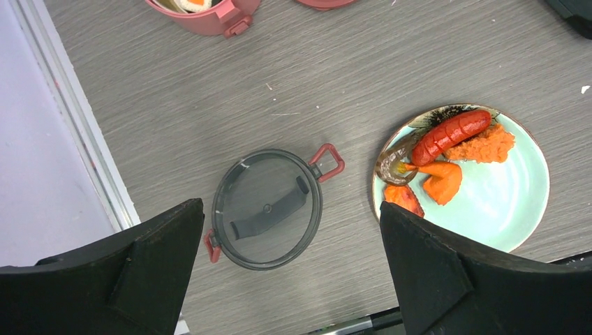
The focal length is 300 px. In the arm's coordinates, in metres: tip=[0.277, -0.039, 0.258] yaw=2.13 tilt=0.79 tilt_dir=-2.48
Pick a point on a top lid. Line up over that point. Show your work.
Top lid: pixel (268, 199)
Where the gripper would land: (313, 170)
Offset right in the picture ~ -0.060 m
Offset up in the picture ~ -0.041 m
Picture right, in the arm's axes = (cos(yaw), sin(yaw)) = (cos(2.13), sin(2.13)) = (-0.531, 0.848)
Picture up, in the arm's axes = (-sin(yaw), cos(yaw)) = (-0.848, -0.531)
Move = offset right * picture right + offset up * picture up = -0.060 * (-0.531, 0.848) + (-0.041) * (-0.848, -0.531) = (0.067, -0.029) m
Target = tip + move = (0.277, -0.039) + (0.067, -0.029) = (0.344, -0.068) m
Distance to move = sqrt(0.067**2 + (-0.029)**2) = 0.073 m
Lined up to begin with (within 0.02 m)? 0.073 >= 0.02, so no
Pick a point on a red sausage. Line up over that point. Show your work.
Red sausage: pixel (465, 125)
Where the gripper would land: (313, 170)
Offset right in the picture ~ 0.166 m
Offset up in the picture ~ 0.050 m
Picture right, in the arm's axes = (cos(yaw), sin(yaw)) = (cos(2.13), sin(2.13)) = (-0.531, 0.848)
Picture up, in the arm's axes = (-sin(yaw), cos(yaw)) = (-0.848, -0.531)
Move = offset right * picture right + offset up * picture up = 0.166 * (-0.531, 0.848) + 0.050 * (-0.848, -0.531) = (-0.131, 0.114) m
Target = tip + move = (0.277, -0.039) + (-0.131, 0.114) = (0.146, 0.075) m
Distance to move = sqrt((-0.131)**2 + 0.114**2) = 0.174 m
Lined up to begin with (within 0.02 m)? 0.174 >= 0.02, so no
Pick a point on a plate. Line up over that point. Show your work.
Plate: pixel (494, 211)
Where the gripper would land: (313, 170)
Offset right in the picture ~ 0.221 m
Offset up in the picture ~ -0.052 m
Picture right, in the arm's axes = (cos(yaw), sin(yaw)) = (cos(2.13), sin(2.13)) = (-0.531, 0.848)
Picture up, in the arm's axes = (-sin(yaw), cos(yaw)) = (-0.848, -0.531)
Move = offset right * picture right + offset up * picture up = 0.221 * (-0.531, 0.848) + (-0.052) * (-0.848, -0.531) = (-0.073, 0.215) m
Target = tip + move = (0.277, -0.039) + (-0.073, 0.215) = (0.204, 0.176) m
Distance to move = sqrt((-0.073)**2 + 0.215**2) = 0.227 m
Lined up to begin with (within 0.02 m)? 0.227 >= 0.02, so no
